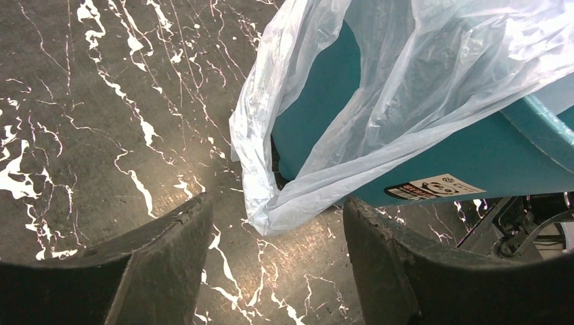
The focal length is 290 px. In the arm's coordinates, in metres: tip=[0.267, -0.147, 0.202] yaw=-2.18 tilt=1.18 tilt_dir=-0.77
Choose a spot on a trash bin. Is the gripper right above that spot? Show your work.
Trash bin: at (507, 157)
Going straight down, the gripper lands at: (261, 206)
Error right in the image ~ 0.088 m
Error up in the image ~ 0.015 m
Image right, in the arm's axes = (cos(yaw), sin(yaw)) = (cos(-2.18), sin(-2.18)) = (-0.572, -0.820)
Image up, in the arm's axes = (-sin(yaw), cos(yaw)) = (0.820, -0.572)
Move = error right * image right + error up * image up = 0.088 * (-0.572, -0.820) + 0.015 * (0.820, -0.572) = (-0.038, -0.081) m
New position = tip + move = (0.267, -0.147) + (-0.038, -0.081) = (0.229, -0.228) m
Distance to move = sqrt((-0.038)**2 + (-0.081)**2) = 0.089 m
Lined up (within 0.02 m)? 0.089 >= 0.02, so no
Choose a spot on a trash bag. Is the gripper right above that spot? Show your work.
Trash bag: at (459, 55)
Going straight down, the gripper lands at: (261, 206)
Error right in the image ~ 0.041 m
Error up in the image ~ 0.042 m
Image right, in the arm's axes = (cos(yaw), sin(yaw)) = (cos(-2.18), sin(-2.18)) = (-0.572, -0.820)
Image up, in the arm's axes = (-sin(yaw), cos(yaw)) = (0.820, -0.572)
Move = error right * image right + error up * image up = 0.041 * (-0.572, -0.820) + 0.042 * (0.820, -0.572) = (0.011, -0.058) m
New position = tip + move = (0.267, -0.147) + (0.011, -0.058) = (0.278, -0.205) m
Distance to move = sqrt(0.011**2 + (-0.058)**2) = 0.059 m
Lined up (within 0.02 m)? 0.059 >= 0.02, so no
